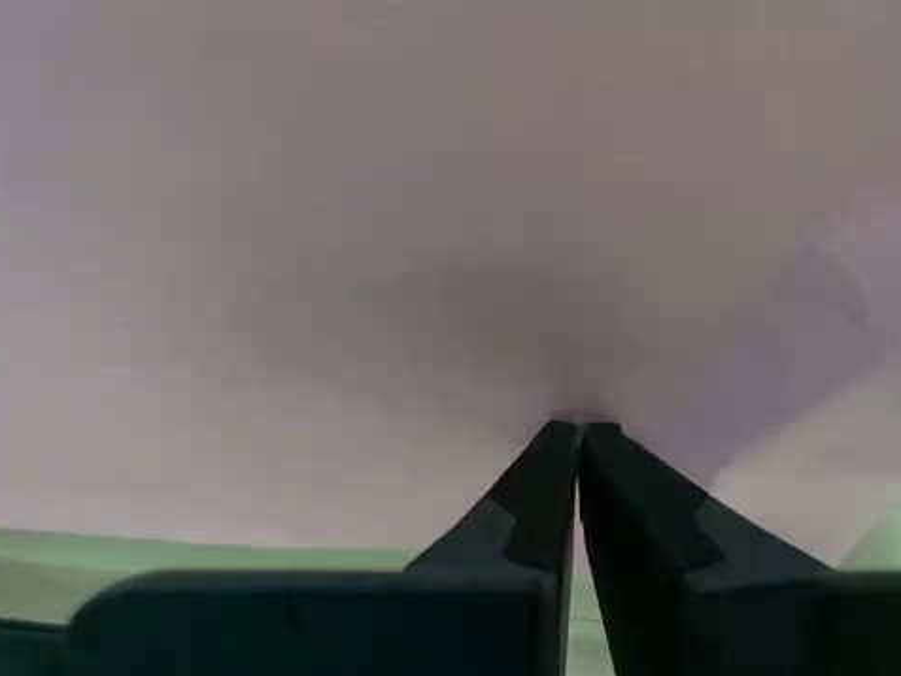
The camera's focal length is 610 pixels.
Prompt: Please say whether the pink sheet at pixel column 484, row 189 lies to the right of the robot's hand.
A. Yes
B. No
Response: B

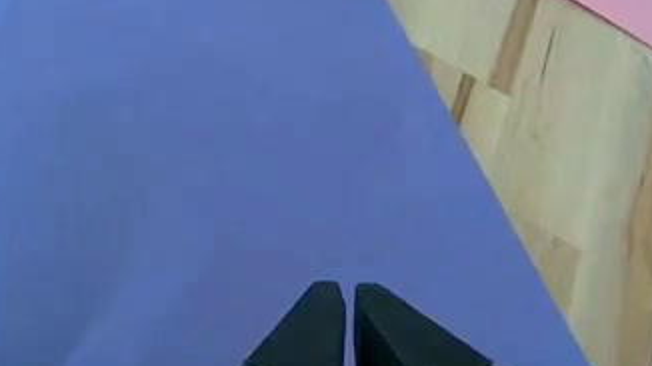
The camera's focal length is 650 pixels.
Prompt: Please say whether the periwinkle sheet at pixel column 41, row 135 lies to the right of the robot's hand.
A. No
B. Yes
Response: A

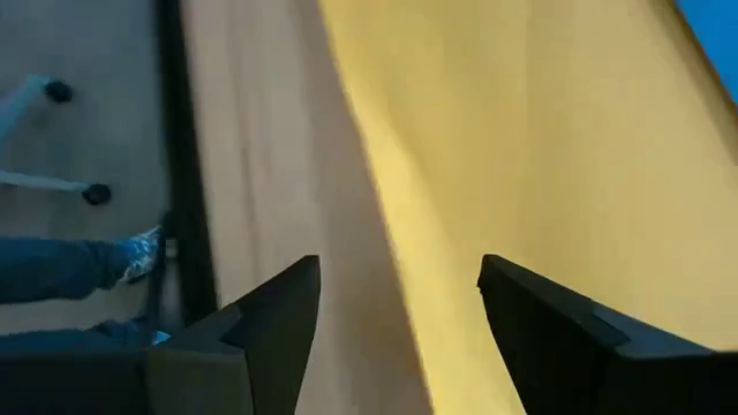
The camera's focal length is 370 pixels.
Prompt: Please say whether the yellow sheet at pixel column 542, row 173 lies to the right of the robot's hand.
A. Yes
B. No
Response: A

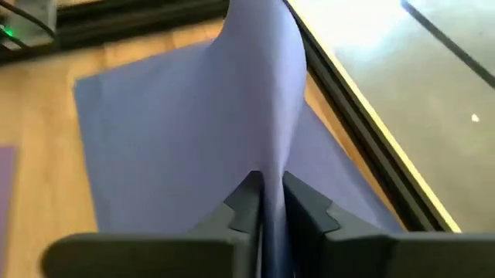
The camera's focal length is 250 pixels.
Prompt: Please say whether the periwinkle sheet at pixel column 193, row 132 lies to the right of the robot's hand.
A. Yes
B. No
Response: B

